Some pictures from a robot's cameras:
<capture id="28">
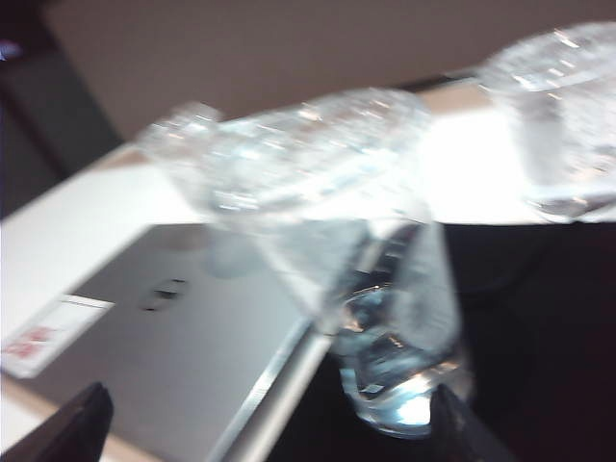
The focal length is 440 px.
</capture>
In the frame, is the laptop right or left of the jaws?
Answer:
left
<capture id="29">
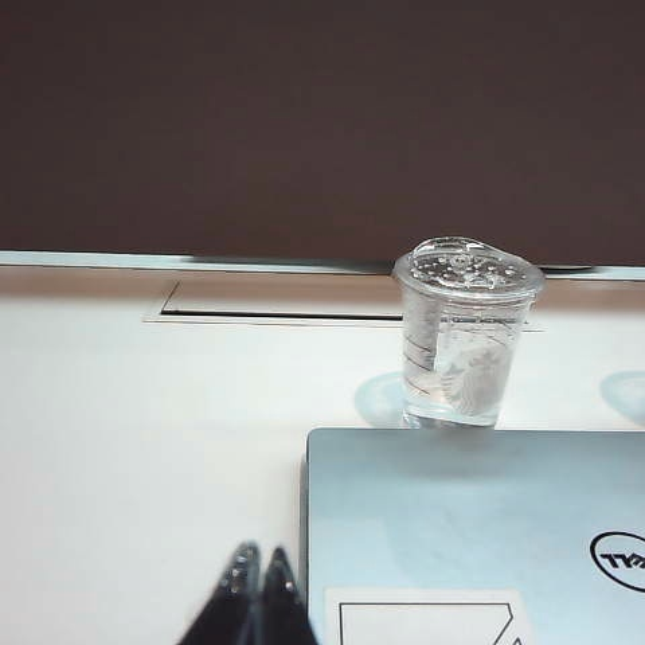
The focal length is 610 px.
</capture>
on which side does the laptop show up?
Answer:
right
